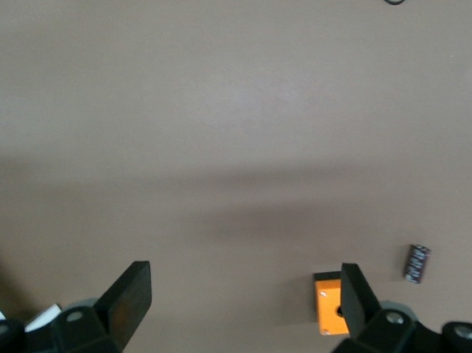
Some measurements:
The distance separating the orange box at (329, 303) from the fingertips is 41.7 centimeters.
